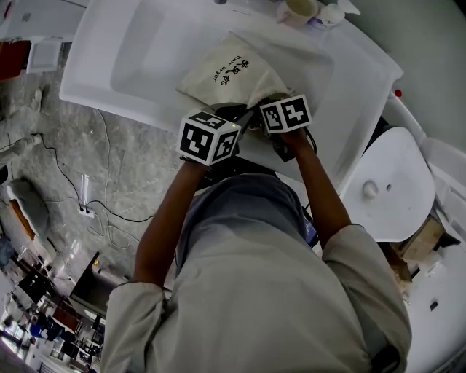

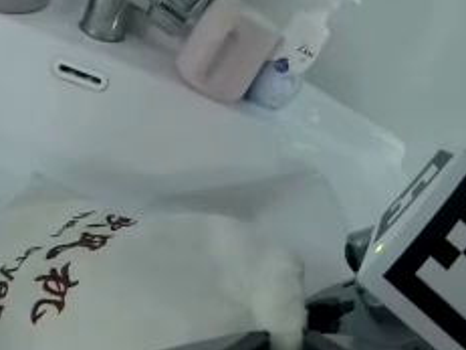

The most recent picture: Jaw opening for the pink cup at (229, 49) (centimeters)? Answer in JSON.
{"value_cm": 7.9}
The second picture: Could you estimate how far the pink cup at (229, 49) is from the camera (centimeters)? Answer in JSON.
{"value_cm": 27.4}
